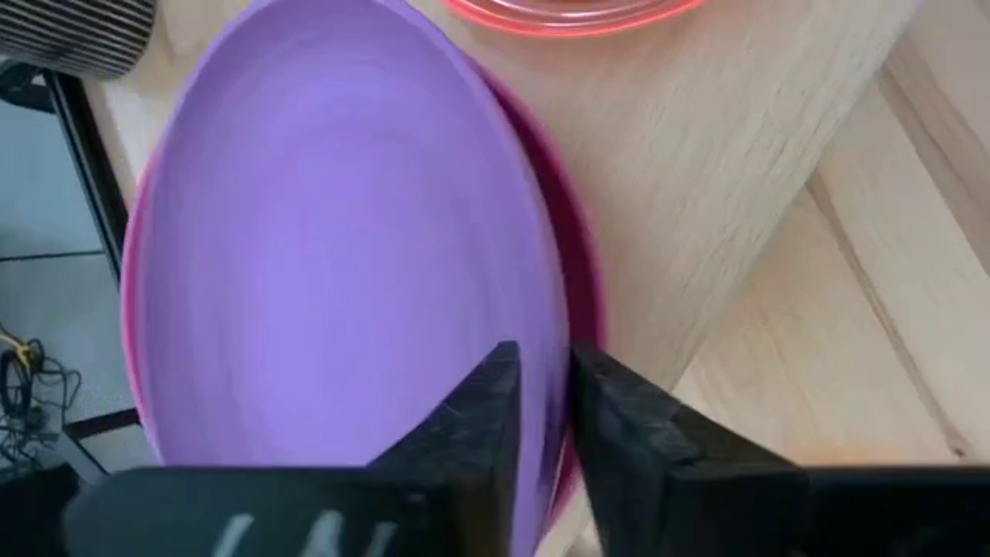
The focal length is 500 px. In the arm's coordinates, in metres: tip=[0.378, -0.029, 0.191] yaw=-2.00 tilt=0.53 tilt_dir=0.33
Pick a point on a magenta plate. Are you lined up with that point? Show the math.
Magenta plate: at (576, 263)
Going straight down, the gripper lands at: (545, 371)
Gap right in the image ~ -0.002 m
Gap up in the image ~ 0.026 m
Image right, in the arm's axes = (cos(yaw), sin(yaw)) = (cos(-2.00), sin(-2.00)) = (-0.416, -0.909)
Image up, in the arm's axes = (-sin(yaw), cos(yaw)) = (0.909, -0.416)
Move = gap right * image right + gap up * image up = -0.002 * (-0.416, -0.909) + 0.026 * (0.909, -0.416) = (0.024, -0.009) m
Goal = tip + move = (0.378, -0.029) + (0.024, -0.009) = (0.402, -0.038) m
Length of the move = sqrt(0.024**2 + (-0.009)**2) = 0.026 m
Lined up (within 0.02 m)? 0.026 >= 0.02, so no
